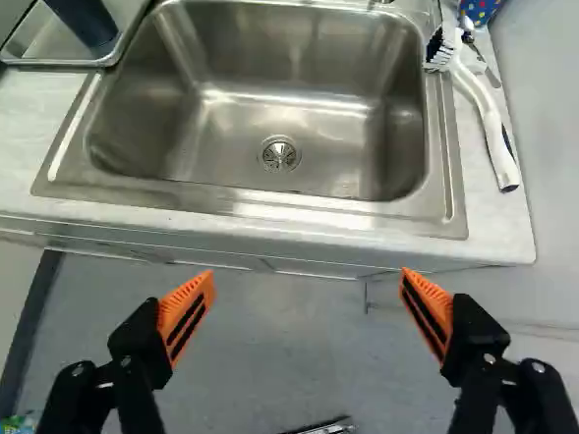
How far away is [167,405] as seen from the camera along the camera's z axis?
3.168ft

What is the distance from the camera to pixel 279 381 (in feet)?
3.184

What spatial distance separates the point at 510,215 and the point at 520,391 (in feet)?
1.061

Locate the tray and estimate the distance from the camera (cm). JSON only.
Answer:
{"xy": [50, 63], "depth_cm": 43.1}

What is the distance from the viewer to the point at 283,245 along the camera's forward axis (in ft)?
1.173

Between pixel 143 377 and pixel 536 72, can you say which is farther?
pixel 536 72

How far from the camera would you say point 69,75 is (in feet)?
1.414

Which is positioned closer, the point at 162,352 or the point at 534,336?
the point at 162,352

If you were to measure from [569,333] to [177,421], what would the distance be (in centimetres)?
125.9

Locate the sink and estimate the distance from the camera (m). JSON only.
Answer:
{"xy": [217, 134], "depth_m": 0.599}

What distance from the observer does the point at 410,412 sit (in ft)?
2.991

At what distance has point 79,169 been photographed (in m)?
0.367

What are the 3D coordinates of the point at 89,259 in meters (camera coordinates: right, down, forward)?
(-0.932, 0.201, 1.144)

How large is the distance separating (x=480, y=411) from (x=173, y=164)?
0.620 meters

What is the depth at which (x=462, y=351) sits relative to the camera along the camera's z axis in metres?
0.104

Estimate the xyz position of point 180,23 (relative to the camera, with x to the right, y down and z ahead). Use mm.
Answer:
(-226, -404, 502)

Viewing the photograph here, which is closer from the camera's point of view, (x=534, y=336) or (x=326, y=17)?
(x=534, y=336)

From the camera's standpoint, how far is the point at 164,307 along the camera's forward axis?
0.135 metres

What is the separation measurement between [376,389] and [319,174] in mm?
960
